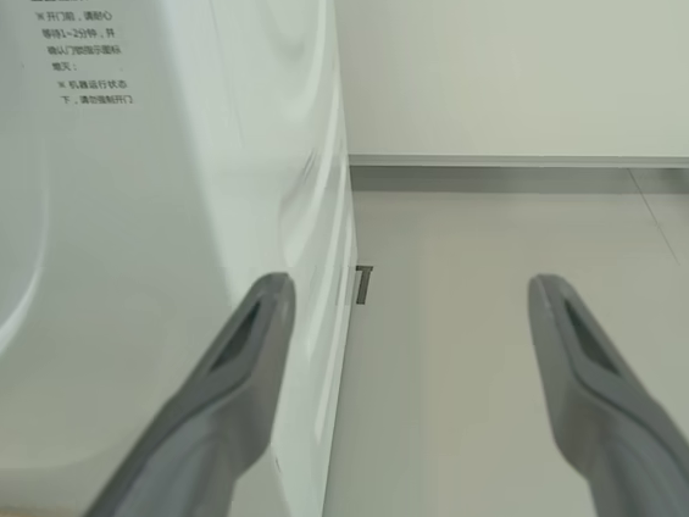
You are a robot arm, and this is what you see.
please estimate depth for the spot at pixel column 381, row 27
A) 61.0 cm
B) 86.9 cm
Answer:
B
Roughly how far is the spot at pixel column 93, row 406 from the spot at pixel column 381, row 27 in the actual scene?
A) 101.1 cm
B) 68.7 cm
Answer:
B
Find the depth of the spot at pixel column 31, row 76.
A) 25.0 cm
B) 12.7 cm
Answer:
A
